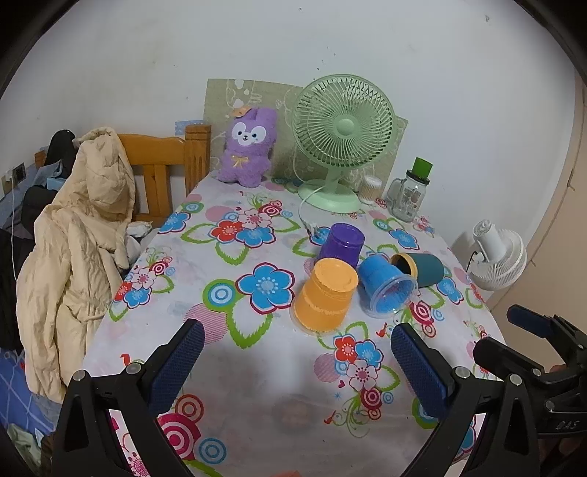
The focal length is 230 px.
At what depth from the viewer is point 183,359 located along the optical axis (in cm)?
8.4

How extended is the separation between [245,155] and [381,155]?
326 mm

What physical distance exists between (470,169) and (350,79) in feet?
2.018

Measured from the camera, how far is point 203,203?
1.516ft

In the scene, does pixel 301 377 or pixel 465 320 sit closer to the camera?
pixel 301 377

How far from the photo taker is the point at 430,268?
35.4 centimetres

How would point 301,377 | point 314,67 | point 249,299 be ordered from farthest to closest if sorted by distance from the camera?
point 314,67 → point 249,299 → point 301,377

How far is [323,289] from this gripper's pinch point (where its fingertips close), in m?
0.108

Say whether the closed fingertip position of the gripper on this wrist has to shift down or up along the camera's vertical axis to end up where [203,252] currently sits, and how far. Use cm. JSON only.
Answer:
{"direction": "up", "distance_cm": 4.0}

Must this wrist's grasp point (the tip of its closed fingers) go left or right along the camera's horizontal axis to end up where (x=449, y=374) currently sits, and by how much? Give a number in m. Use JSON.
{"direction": "right", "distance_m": 0.059}

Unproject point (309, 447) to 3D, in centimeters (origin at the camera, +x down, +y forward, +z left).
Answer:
(18.7, 16.2, -1.3)

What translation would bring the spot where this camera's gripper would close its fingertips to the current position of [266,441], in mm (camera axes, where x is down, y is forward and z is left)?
(144, 30, 27)

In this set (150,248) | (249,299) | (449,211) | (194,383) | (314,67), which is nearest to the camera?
(194,383)

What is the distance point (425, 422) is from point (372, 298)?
190 millimetres

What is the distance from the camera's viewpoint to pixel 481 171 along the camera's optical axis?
0.606 meters

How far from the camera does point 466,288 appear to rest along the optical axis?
40.9 centimetres

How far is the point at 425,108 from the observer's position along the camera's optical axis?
49.9 centimetres

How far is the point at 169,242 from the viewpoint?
0.348 meters

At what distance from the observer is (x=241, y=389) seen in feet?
0.660

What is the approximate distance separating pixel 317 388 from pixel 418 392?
0.555 ft

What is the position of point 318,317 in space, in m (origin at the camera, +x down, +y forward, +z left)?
(0.071, 0.254, -0.027)

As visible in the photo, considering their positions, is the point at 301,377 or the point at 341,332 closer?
the point at 301,377

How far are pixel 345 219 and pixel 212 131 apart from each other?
1.505ft

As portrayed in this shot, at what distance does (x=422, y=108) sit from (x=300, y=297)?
674 mm

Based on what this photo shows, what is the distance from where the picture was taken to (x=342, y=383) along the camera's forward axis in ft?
0.736

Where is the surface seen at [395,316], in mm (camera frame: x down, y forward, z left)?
(93, 318, -156)

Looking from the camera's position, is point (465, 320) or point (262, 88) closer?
point (465, 320)
